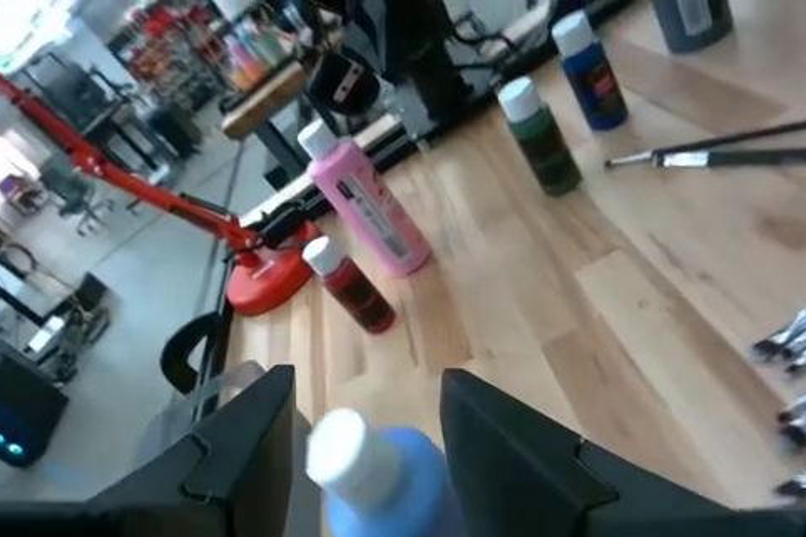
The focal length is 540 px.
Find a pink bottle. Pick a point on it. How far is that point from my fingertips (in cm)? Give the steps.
Where the fingertips would meet: pixel (378, 401), depth: about 11.0 cm
Pink bottle: pixel (348, 181), depth: about 46.3 cm
Ahead = object depth - fingertip depth = 46.3 - 11.0 = 35.3 cm
Right of the fingertips: about 0.7 cm
Down from the fingertips: about -12.6 cm
Straight-line distance = sqrt(ahead^2 + right^2 + down^2) = sqrt(35.3^2 + 0.7^2 + (-12.6)^2) = 37.5 cm
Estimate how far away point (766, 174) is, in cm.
34.6
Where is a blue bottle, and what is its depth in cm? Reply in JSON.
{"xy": [586, 66], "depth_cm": 44.7}
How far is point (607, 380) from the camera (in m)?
0.321
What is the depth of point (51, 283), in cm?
475.8
